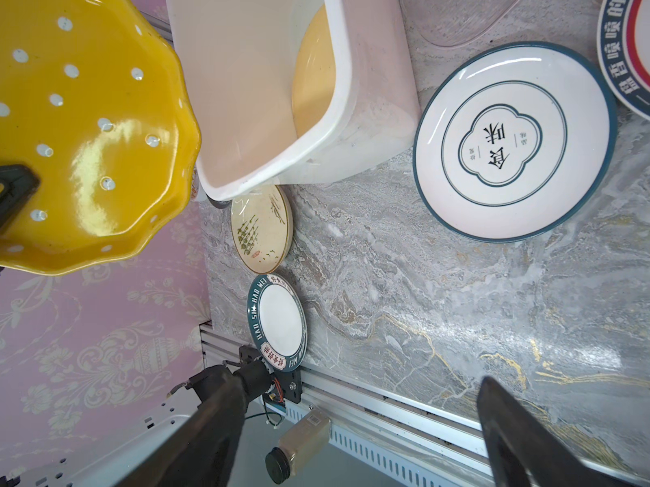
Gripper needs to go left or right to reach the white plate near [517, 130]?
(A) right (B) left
A

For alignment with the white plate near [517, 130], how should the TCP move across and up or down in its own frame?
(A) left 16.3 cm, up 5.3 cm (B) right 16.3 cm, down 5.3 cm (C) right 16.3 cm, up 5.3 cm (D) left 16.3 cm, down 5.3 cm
C

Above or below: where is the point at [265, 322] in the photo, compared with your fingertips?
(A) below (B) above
B

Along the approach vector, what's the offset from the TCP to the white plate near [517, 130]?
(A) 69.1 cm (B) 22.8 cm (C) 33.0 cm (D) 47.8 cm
B

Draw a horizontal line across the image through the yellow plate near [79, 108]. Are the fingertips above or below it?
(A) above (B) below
B

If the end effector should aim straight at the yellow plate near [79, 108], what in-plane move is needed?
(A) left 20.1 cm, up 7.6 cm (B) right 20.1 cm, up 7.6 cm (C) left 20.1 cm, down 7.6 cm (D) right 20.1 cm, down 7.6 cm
A

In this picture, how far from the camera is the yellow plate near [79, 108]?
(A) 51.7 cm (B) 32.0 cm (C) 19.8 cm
C

